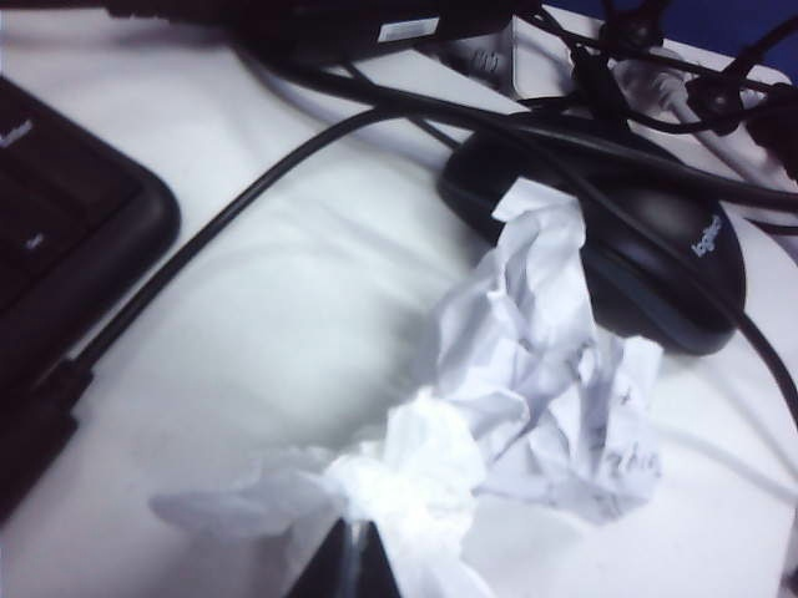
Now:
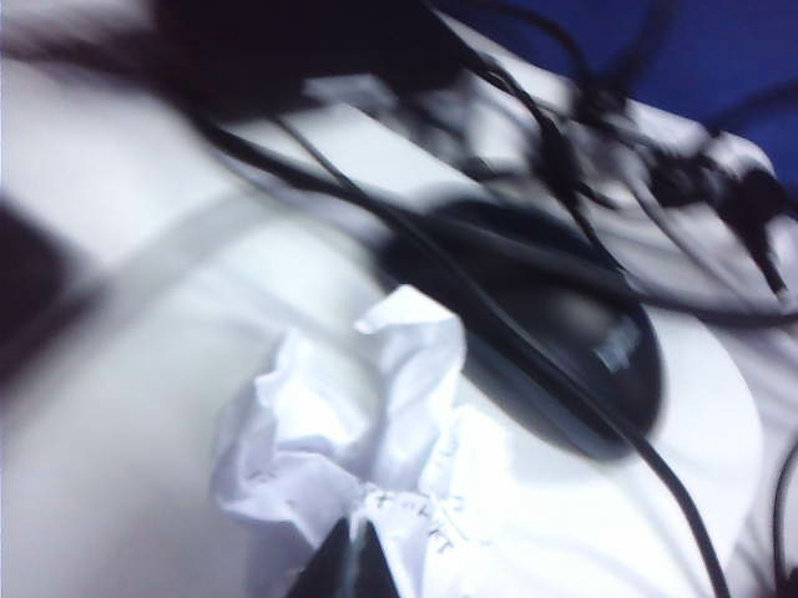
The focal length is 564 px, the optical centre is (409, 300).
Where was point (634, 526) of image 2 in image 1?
[721, 412]
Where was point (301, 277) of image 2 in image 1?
[386, 208]
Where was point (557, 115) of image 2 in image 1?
[598, 50]
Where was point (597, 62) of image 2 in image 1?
out of view
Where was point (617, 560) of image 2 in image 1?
[710, 442]
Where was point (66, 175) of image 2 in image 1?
[162, 127]
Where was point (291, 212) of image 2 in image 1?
[367, 150]
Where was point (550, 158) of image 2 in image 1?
[593, 91]
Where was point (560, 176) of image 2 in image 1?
[605, 106]
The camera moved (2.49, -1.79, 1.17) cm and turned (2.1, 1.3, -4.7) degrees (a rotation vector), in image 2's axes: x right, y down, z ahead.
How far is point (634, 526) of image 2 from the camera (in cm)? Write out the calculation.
Match in image 1: (721, 412)
Lens distortion: small
Corrected for the turn = (721, 412) rotated by (-2.1, -1.3, 4.7) degrees = (696, 457)
Parallax in y = 457 − 526 = -69 px
Pixels from centre = 457 − 300 = 157 px
Depth = (focal length × move down − pixels from centre × move ahead) / parallax = (564 × (-1.79) − 157 × 1.17) / (-69) = (-1009.56 − 183.69) / (-69) = -1193.25 / (-69) = 17.3 cm
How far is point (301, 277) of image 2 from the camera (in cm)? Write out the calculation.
Match in image 1: (386, 208)
Lens distortion: small
Corrected for the turn = (386, 208) rotated by (-2.1, -1.3, 4.7) degrees = (380, 227)
Parallax in x = 380 − 301 = 79 px
Pixels from centre = 380 − 409 = -29 px
Depth = (focal length × move right − pixels from centre × move ahead) / parallax = (564 × 2.49 − (-29) × 1.17) / 79 = (1404.36 − (-33.93)) / 79 = 1438.29 / 79 = 18.2 cm
